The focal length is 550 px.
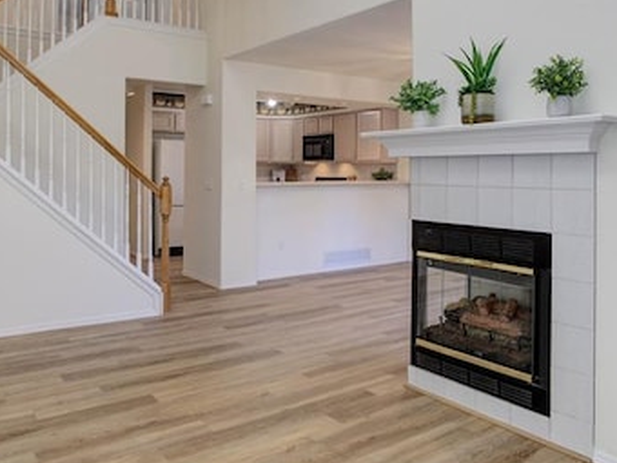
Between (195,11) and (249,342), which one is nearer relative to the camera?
(249,342)

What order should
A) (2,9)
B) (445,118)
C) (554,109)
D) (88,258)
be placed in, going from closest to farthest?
(554,109) → (445,118) → (88,258) → (2,9)

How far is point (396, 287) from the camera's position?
240 inches

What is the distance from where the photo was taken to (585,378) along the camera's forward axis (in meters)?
2.55

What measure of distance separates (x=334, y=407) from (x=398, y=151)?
148cm

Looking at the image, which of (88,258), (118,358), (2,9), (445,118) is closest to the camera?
(445,118)

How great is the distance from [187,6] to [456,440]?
5.22m

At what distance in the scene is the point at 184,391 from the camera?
10.8ft

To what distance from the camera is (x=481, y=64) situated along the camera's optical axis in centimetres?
277

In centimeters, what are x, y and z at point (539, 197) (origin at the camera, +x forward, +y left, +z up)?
(266, -112, 17)

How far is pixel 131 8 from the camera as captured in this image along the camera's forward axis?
232 inches

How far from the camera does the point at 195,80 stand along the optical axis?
6020mm

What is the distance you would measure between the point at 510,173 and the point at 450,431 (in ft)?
4.29

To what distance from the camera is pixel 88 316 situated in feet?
15.3

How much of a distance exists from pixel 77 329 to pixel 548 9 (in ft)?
13.1

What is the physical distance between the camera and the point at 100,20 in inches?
213

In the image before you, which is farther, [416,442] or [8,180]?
[8,180]

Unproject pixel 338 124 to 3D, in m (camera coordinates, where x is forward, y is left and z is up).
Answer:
(9.24, -0.51, 1.83)

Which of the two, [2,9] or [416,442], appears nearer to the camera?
[416,442]

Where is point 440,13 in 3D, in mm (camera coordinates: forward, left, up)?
(3033, -749, 1241)

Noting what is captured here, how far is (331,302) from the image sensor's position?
5436 millimetres

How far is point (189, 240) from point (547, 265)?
15.6ft

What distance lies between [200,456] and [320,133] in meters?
7.51
